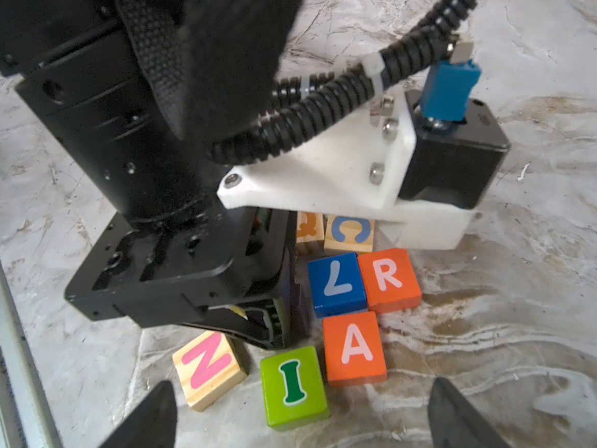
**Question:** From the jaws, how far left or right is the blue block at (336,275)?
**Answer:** 18 mm to the right

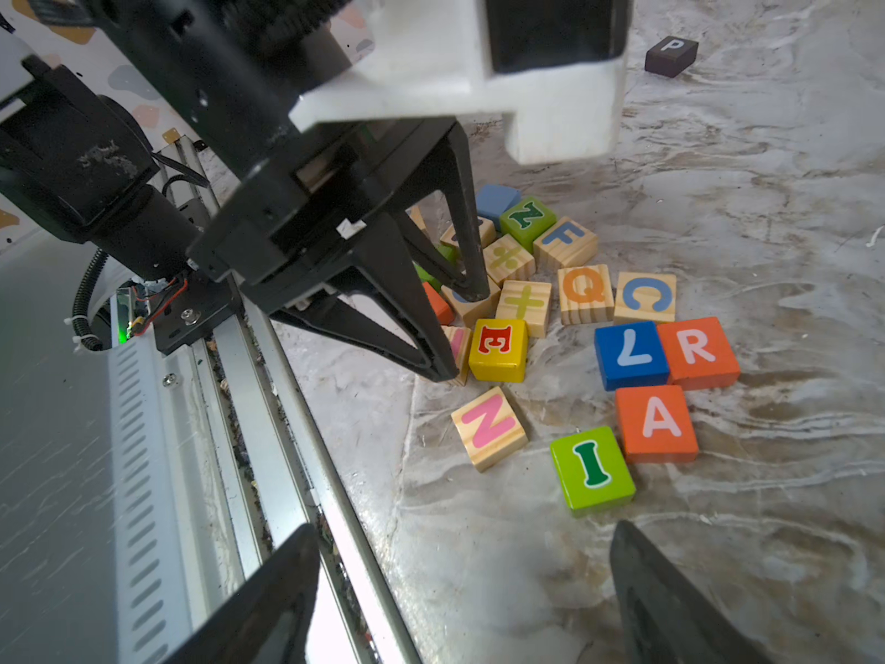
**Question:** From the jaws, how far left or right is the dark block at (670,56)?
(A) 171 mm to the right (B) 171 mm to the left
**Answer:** (A)

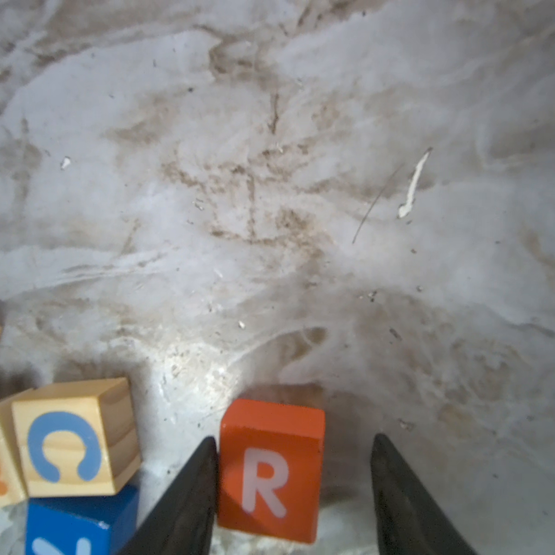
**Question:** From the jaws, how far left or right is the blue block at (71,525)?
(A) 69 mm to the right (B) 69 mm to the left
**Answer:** (B)

